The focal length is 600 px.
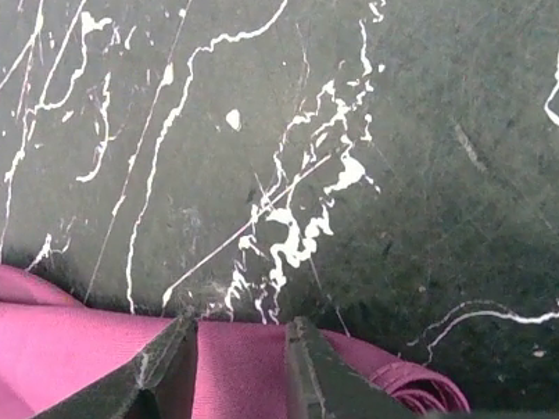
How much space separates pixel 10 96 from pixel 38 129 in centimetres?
2.1

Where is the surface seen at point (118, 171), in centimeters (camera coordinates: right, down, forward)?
(-5.1, -1.2, 19.0)

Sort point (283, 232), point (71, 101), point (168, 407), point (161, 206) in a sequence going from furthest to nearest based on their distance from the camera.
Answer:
point (71, 101) > point (161, 206) > point (283, 232) > point (168, 407)

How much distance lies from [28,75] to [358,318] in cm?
14.8

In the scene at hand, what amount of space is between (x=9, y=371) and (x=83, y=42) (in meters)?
0.12

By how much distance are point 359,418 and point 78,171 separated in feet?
0.50

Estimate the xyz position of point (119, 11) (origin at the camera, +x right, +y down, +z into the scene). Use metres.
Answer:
(-0.046, -0.057, 0.179)

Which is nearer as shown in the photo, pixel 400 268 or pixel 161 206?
pixel 400 268

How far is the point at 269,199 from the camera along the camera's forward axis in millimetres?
153

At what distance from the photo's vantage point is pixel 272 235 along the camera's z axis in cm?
15.5

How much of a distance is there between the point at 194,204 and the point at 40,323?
78mm

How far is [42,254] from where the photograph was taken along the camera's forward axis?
0.23 meters

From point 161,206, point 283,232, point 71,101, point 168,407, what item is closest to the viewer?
point 168,407

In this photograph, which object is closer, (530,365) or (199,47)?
(530,365)

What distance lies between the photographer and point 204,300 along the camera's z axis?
0.17 m

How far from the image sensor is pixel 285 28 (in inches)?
5.65

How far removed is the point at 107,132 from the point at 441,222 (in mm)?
113

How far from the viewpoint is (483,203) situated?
120 mm

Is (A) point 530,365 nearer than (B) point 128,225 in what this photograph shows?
Yes

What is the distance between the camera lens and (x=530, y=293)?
0.12 metres

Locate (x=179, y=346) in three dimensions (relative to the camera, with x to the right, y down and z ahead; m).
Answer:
(-0.022, 0.030, 0.128)

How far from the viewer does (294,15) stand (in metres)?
0.14

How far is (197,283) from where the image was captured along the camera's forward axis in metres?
0.17
